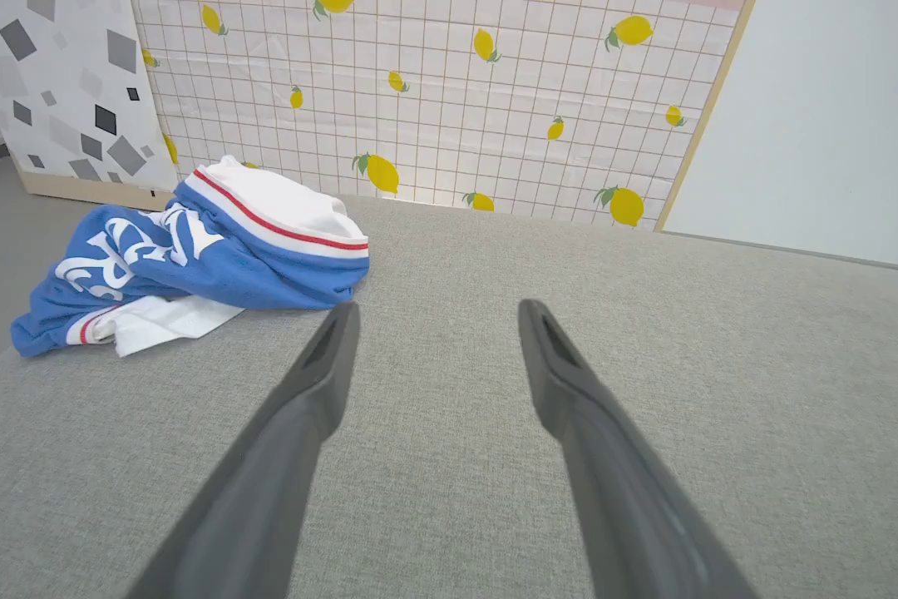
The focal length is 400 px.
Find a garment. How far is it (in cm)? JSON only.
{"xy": [254, 244], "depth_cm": 28.5}
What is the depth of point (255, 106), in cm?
94.0
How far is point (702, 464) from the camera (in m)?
0.218
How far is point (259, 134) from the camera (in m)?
0.979
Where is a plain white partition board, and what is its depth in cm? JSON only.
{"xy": [820, 175], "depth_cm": 97.9}
